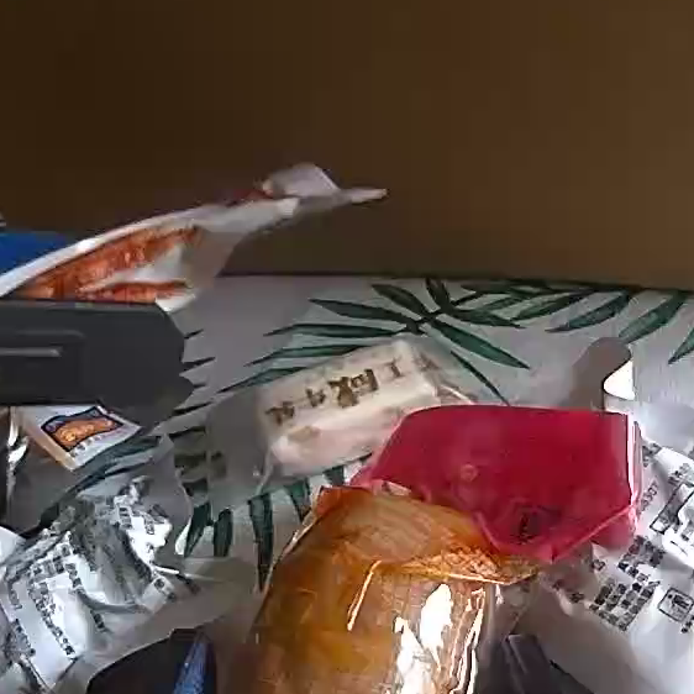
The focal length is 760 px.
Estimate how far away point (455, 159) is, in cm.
17.8
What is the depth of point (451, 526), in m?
0.115
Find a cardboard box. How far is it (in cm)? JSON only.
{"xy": [650, 51], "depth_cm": 13.8}
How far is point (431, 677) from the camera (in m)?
0.100
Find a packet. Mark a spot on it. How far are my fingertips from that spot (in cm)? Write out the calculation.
Where the fingertips would meet: at (358, 664), depth ≈ 12.9 cm
Packet: at (285, 430), depth ≈ 16.3 cm
Forward = object depth − fingertip depth = 16.3 − 12.9 = 3.4 cm
Right of the fingertips ≈ -1.5 cm
Down from the fingertips ≈ -4.2 cm
Total distance = √(forward² + right² + down²) = √(3.4² + (-1.5)² + (-4.2)²) = 5.6 cm
